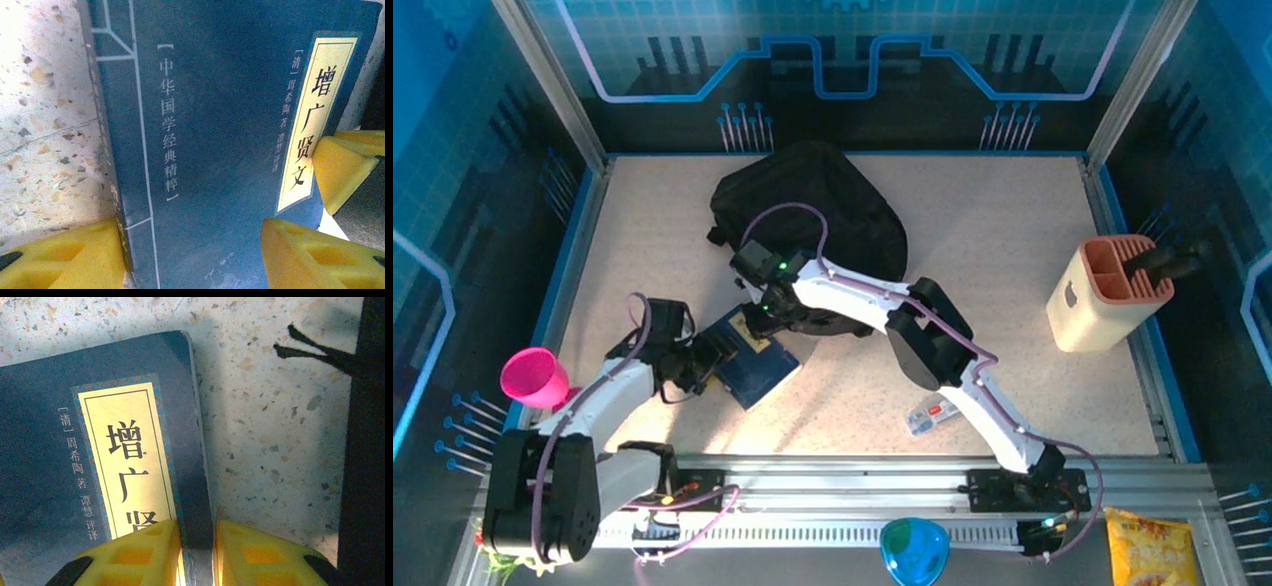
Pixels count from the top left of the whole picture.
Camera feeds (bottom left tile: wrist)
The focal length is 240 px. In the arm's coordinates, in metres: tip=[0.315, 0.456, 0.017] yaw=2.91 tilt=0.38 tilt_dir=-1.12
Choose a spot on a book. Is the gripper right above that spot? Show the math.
Book: pixel (90, 447)
Spot straight below the gripper: (196, 531)
Offset right in the picture ≈ -0.039 m
Offset up in the picture ≈ 0.034 m
Picture right, in the arm's axes = (cos(yaw), sin(yaw)) = (cos(2.91), sin(2.91)) = (-0.973, 0.230)
Picture up, in the arm's axes = (-sin(yaw), cos(yaw)) = (-0.230, -0.973)
Move = offset right × picture right + offset up × picture up = -0.039 × (-0.973, 0.230) + 0.034 × (-0.230, -0.973) = (0.030, -0.042) m
Target = tip + move = (0.315, 0.456) + (0.030, -0.042) = (0.345, 0.414) m
Length of the move = √(0.030² + (-0.042)²) = 0.052 m
Lined up (within 0.02 m)? 0.052 ≥ 0.02, so no
